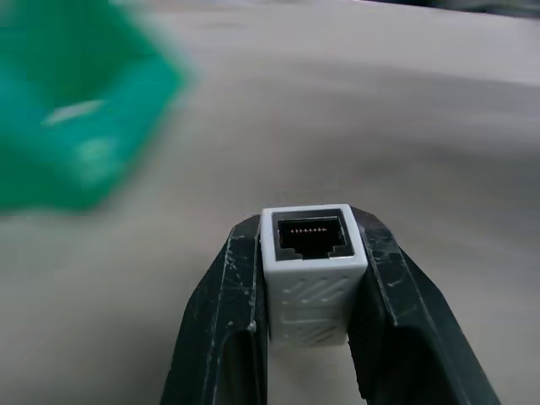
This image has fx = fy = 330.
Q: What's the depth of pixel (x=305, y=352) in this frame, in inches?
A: roughly 3.4 in
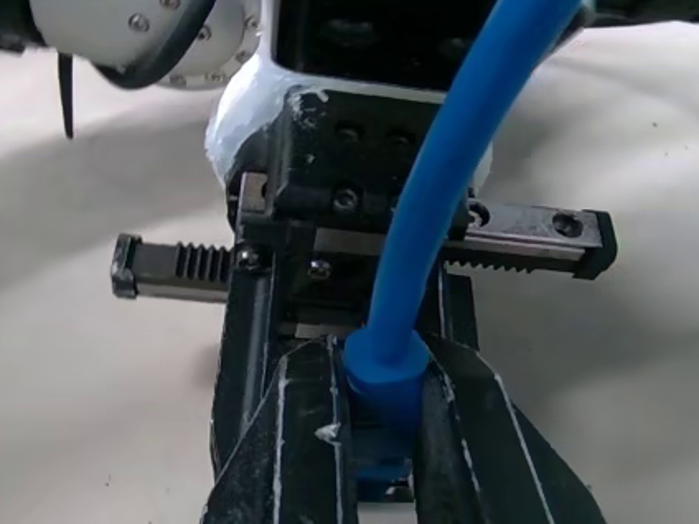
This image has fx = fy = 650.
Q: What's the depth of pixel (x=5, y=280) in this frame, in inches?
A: roughly 8.1 in
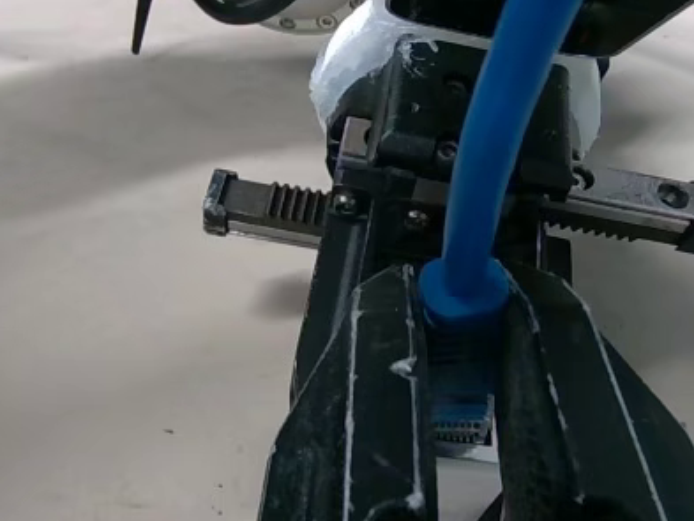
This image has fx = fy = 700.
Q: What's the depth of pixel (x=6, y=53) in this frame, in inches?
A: roughly 9.7 in
